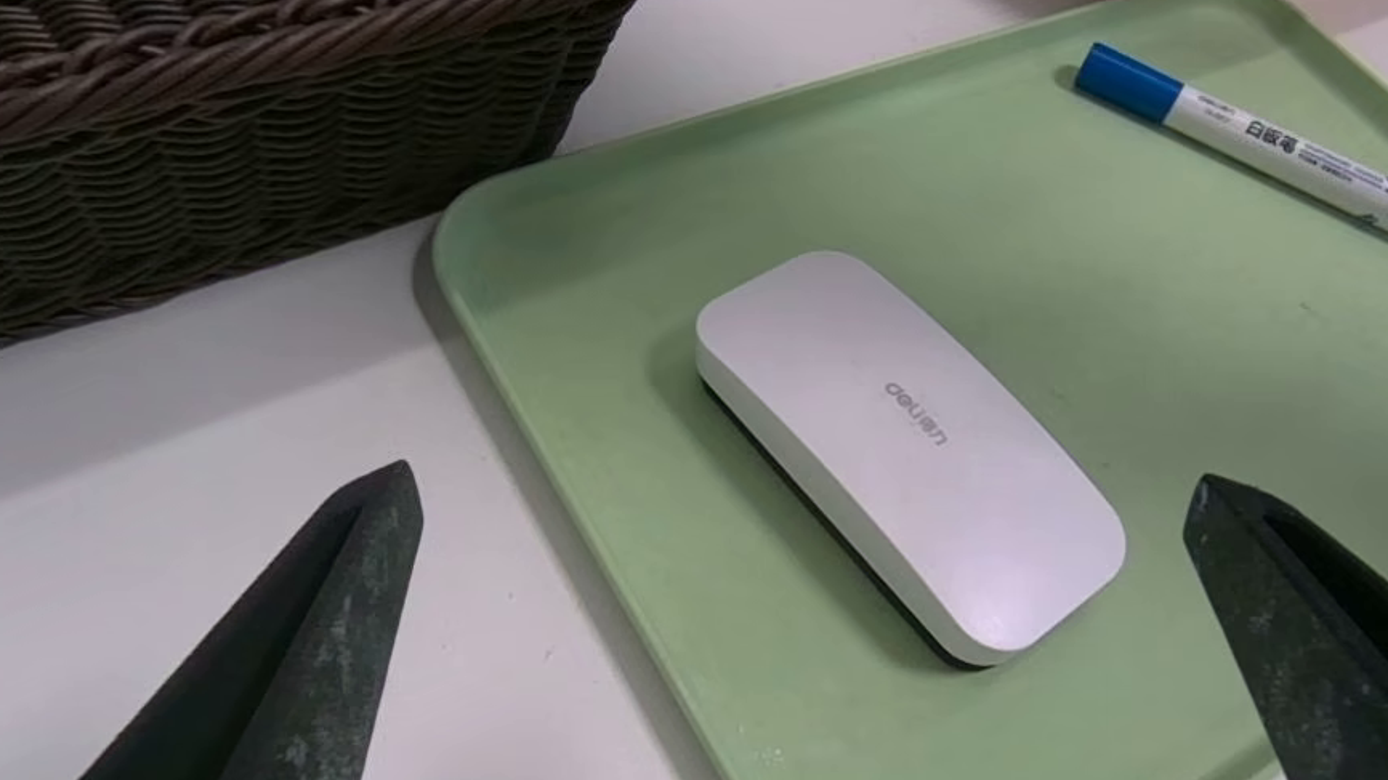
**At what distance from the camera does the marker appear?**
0.380 metres

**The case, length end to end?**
0.129 metres

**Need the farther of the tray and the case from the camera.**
the tray

